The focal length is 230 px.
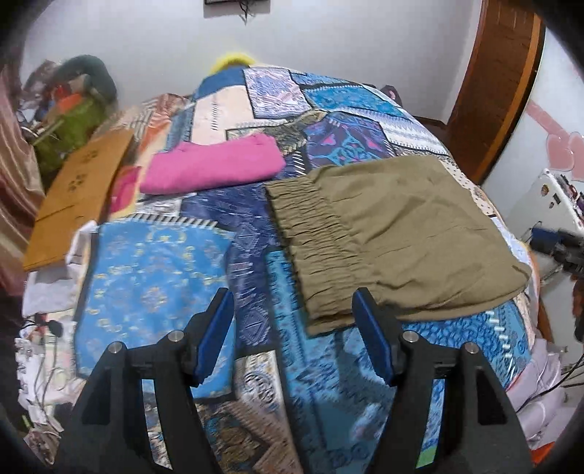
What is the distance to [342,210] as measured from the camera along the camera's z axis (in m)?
0.210

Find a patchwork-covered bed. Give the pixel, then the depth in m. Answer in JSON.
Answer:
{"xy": [256, 226], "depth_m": 0.258}

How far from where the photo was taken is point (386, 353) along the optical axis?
0.065 m

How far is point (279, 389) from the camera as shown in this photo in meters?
0.134

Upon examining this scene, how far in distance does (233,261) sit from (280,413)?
0.159 metres

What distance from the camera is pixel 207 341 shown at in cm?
7.3

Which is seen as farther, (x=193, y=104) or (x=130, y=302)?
(x=193, y=104)

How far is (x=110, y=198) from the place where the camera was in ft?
1.390

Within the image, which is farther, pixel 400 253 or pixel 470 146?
pixel 470 146

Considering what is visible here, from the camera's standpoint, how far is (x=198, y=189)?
1.103ft

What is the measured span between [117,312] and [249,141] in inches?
14.96

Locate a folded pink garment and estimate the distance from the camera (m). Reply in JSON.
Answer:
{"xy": [214, 167], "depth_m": 0.347}

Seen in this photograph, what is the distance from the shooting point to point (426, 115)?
5.910 feet

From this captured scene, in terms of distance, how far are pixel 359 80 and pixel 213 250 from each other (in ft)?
6.033

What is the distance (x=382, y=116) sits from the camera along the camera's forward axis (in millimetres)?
466

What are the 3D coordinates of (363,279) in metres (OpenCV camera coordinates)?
(0.053, 0.033, 0.160)

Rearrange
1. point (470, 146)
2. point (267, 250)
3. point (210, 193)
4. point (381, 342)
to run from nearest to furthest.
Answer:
point (381, 342)
point (267, 250)
point (210, 193)
point (470, 146)

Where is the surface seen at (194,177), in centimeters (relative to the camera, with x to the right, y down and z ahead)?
(-16.0, -9.3, 33.0)

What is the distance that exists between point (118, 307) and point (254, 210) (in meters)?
0.203
